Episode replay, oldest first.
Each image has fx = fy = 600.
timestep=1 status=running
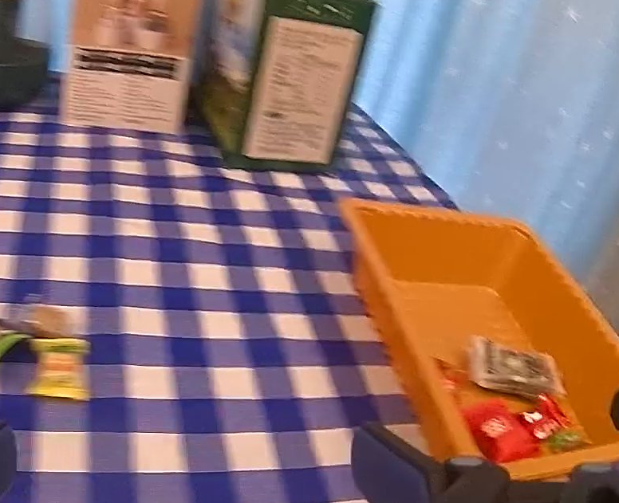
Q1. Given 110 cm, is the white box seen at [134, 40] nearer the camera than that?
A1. yep

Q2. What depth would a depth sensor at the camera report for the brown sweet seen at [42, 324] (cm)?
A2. 36.0 cm

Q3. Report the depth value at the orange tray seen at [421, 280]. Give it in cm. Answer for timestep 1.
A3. 54.1 cm

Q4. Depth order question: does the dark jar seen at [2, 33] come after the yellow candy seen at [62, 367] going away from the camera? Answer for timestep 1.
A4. yep

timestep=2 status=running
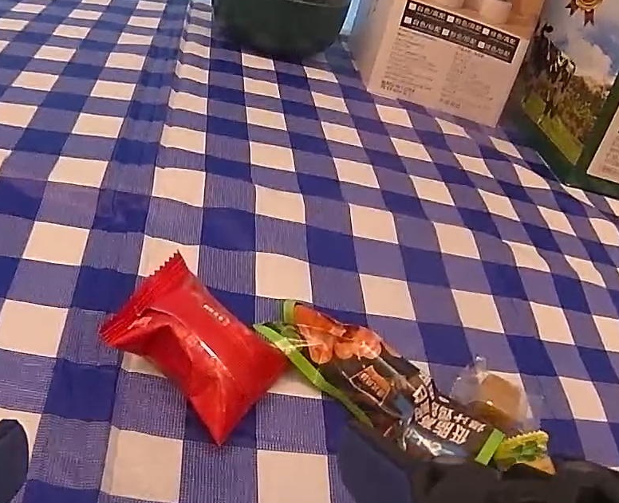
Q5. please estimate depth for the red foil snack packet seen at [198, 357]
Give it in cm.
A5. 21.0 cm

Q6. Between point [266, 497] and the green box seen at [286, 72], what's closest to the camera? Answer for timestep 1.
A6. point [266, 497]

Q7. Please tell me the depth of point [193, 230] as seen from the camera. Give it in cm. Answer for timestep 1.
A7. 50.6 cm

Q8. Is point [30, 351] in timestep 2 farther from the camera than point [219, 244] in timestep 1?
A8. nope

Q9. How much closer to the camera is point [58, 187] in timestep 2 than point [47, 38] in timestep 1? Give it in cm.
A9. 33.8 cm

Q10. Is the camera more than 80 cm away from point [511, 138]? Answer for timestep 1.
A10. yep

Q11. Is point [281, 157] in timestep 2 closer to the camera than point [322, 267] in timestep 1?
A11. yep

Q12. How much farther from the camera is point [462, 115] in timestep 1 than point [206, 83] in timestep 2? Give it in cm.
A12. 54.8 cm

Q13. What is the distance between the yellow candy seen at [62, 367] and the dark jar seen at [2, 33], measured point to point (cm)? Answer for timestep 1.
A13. 45.5 cm

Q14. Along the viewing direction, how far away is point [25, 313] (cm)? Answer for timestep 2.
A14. 22.6 cm

